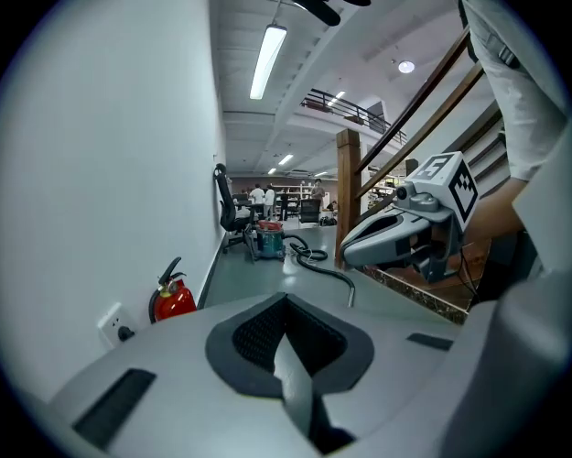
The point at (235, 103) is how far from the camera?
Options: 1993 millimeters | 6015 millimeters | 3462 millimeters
1993 millimeters
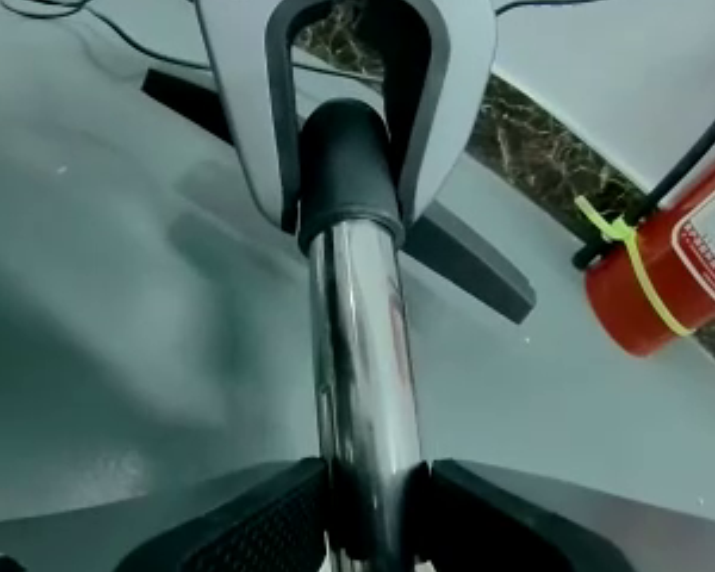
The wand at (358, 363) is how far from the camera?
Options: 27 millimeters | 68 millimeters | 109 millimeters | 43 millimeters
109 millimeters
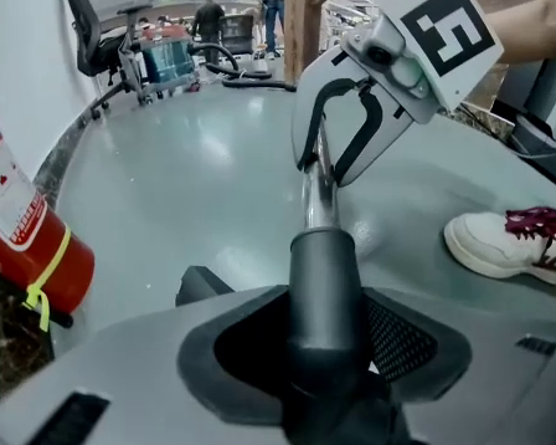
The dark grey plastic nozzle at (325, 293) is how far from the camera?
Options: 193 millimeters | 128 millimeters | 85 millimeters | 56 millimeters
85 millimeters
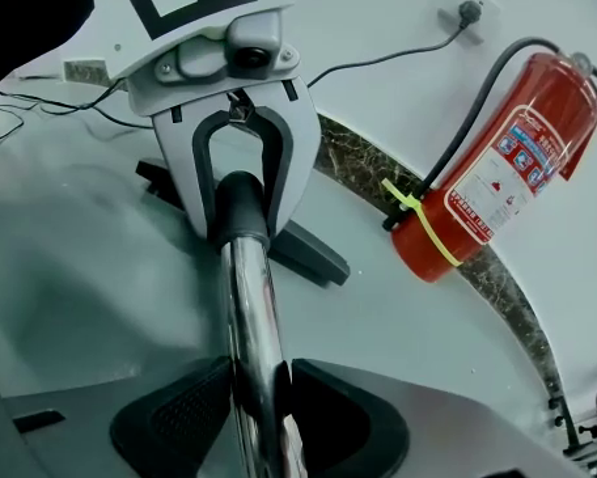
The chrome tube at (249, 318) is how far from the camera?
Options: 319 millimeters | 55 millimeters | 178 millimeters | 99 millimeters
99 millimeters
